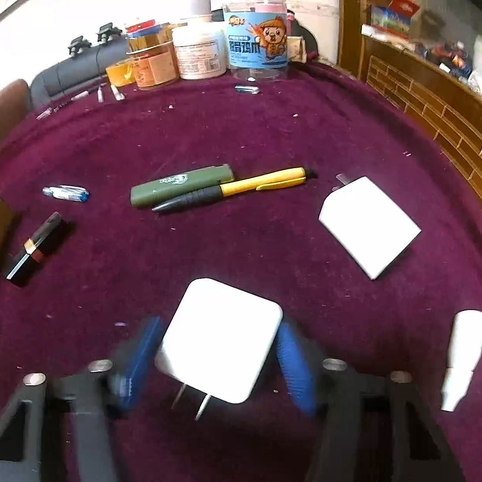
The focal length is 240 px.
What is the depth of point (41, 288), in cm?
14.9
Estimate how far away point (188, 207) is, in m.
0.17
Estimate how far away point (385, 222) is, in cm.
11.5
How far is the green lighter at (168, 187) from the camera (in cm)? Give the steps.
True size ≈ 7.8 cm
Edges: (130, 199), (231, 169)
Size in pixels = sqrt((231 - 130)^2 + (199 - 169)^2) = 105 px
Depth = focal length * true size / size in pixels = 240 * 7.8 / 105 = 17.8 cm
